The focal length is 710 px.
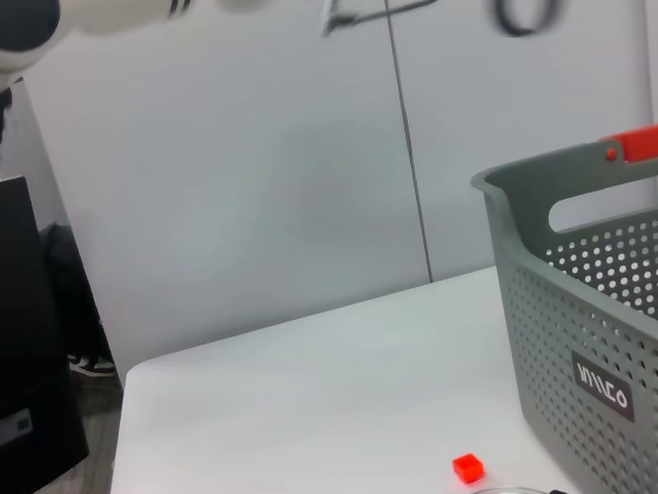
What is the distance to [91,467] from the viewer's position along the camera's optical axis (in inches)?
80.90

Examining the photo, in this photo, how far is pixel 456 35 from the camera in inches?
32.93

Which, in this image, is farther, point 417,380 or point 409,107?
point 409,107

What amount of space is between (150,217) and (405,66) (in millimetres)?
345

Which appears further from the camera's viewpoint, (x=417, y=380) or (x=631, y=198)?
(x=631, y=198)

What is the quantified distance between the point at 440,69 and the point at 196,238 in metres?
0.35

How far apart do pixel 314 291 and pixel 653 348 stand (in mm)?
573

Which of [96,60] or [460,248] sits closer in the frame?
[96,60]

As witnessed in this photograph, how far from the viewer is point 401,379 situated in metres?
0.67

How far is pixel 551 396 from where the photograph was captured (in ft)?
1.53

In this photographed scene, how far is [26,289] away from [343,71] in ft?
1.41

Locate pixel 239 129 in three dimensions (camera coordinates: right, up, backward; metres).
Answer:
(-0.103, 0.134, -0.818)

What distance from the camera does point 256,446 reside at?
2.001ft

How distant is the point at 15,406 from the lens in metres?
0.80

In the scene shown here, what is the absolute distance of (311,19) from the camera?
0.80 meters

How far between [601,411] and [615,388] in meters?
0.03

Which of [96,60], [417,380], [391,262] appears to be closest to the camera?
[417,380]

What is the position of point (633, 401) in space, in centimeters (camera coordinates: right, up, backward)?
(15.5, -7.9, -36.4)

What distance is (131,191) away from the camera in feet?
2.67

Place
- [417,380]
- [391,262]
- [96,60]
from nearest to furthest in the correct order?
[417,380]
[96,60]
[391,262]

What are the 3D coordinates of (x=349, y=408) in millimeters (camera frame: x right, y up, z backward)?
(18, -145, -637)

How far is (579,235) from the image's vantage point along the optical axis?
0.56 meters

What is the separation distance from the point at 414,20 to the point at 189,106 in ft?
0.90
